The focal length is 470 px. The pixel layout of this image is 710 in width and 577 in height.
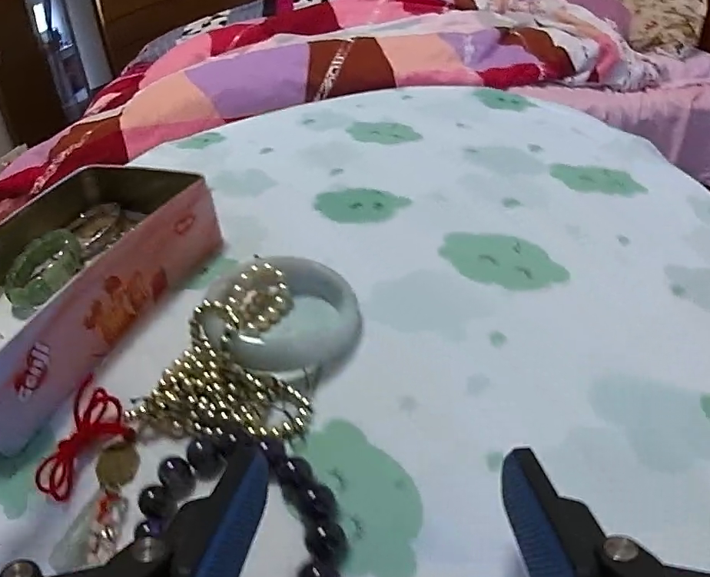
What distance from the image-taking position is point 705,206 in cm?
25.6

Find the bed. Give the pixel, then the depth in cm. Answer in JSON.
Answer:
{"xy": [363, 59], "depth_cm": 91.1}

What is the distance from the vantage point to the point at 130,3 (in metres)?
2.491

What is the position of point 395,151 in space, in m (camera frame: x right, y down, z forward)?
(0.031, -0.109, 0.363)

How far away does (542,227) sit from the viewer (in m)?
0.261

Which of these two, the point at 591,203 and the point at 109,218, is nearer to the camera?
the point at 591,203

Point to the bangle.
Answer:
(286, 320)

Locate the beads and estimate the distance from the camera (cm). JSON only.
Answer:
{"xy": [326, 542], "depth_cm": 13.3}

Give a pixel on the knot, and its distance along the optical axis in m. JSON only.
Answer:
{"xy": [82, 443], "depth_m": 0.175}

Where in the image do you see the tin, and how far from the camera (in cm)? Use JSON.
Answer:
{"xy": [86, 305], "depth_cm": 21.1}

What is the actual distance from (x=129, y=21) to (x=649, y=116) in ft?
10.214

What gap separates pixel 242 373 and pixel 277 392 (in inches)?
0.65

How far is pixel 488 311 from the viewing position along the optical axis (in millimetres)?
214

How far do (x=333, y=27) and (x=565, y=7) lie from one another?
2.224 ft

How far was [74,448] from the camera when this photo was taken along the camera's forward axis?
172mm

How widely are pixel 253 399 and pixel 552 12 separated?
1400 millimetres

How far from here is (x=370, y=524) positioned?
143mm

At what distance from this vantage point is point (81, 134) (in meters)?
0.865

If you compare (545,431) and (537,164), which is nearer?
(545,431)

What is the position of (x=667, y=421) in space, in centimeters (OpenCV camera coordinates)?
(12.0, 4.9, 14.7)

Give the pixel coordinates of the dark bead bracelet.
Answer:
[270,551]

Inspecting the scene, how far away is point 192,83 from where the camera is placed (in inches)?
34.03

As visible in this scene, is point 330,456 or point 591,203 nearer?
point 330,456
